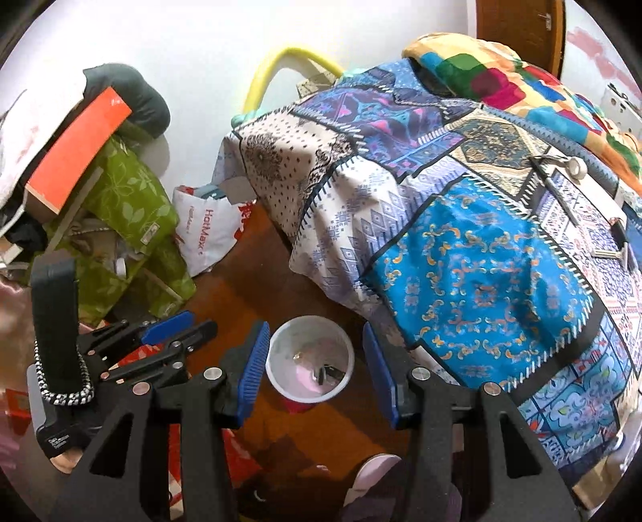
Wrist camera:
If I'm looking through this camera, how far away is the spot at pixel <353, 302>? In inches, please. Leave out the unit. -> 13.6
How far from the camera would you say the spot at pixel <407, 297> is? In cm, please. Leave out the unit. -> 27.1
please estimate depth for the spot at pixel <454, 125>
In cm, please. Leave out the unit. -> 32.3
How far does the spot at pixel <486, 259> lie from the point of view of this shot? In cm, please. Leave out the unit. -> 22.0
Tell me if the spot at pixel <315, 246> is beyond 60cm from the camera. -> no
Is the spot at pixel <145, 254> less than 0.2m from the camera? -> no
